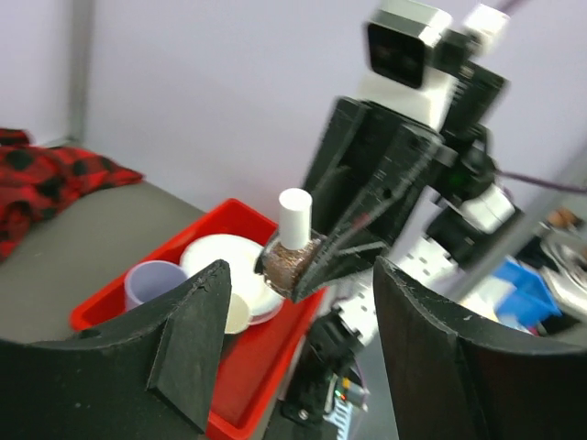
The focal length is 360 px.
Question: Is the white cap at (294, 199) a place that the white plate at (235, 249) reaches by moving closer to the camera or farther from the camera?
Answer: closer

Question: Against the white cap at (294, 199), is the red tray at (251, 373) down or up in the picture?
Answer: down

Question: quick depth q: does the white cap at (294, 199) need to go farther from the cam or closer to the cam to get to the red tray at (251, 373)?
Answer: farther

